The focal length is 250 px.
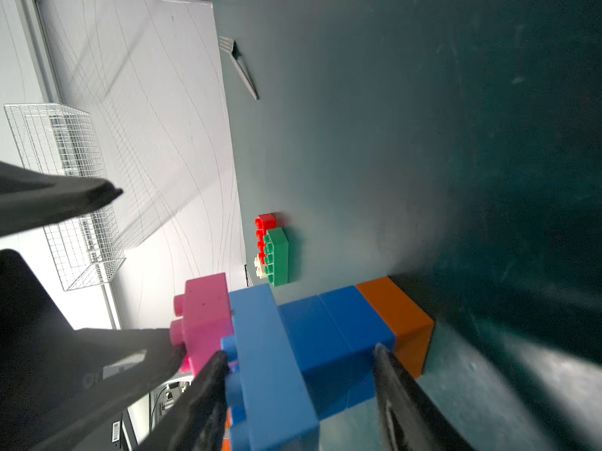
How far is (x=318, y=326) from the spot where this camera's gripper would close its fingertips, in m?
0.017

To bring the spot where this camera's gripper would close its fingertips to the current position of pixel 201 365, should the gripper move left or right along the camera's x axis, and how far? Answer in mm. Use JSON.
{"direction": "left", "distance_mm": 39}

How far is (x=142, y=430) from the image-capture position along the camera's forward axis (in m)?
0.713

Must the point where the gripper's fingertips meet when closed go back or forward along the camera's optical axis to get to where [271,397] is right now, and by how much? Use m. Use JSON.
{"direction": "back", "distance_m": 0.021}

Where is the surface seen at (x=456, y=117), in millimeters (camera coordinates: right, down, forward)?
(52, -34, 86)

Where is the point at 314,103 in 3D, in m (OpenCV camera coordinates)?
(0.009, -0.080, 0.179)

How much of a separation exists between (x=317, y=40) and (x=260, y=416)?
19.0 cm

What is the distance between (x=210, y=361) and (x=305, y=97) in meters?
0.175

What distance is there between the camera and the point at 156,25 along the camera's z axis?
682 millimetres

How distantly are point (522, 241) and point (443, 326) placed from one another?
43 millimetres

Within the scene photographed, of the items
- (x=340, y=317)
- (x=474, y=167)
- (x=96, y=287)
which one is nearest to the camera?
(x=474, y=167)

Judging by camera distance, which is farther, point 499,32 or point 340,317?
point 340,317

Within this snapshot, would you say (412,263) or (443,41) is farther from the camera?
(412,263)

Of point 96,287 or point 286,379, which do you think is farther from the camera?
point 96,287

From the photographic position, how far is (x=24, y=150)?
658 millimetres

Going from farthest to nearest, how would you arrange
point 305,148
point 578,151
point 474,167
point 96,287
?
1. point 96,287
2. point 305,148
3. point 474,167
4. point 578,151

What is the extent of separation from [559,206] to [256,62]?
0.328 meters

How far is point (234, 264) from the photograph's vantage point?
96.4 cm

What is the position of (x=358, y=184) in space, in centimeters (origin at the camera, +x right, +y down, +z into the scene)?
(3.2, -2.1, 14.2)

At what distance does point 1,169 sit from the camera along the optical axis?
10.0 cm

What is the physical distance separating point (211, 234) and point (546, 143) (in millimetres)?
919

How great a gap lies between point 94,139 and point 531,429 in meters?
0.970

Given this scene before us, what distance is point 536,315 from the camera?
0.072 meters

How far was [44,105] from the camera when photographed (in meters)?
0.645

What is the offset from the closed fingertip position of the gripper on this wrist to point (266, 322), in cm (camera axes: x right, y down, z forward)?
(-1.1, -1.5, 0.2)

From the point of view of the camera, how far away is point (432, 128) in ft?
0.311

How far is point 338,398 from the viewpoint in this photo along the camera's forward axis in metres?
0.100
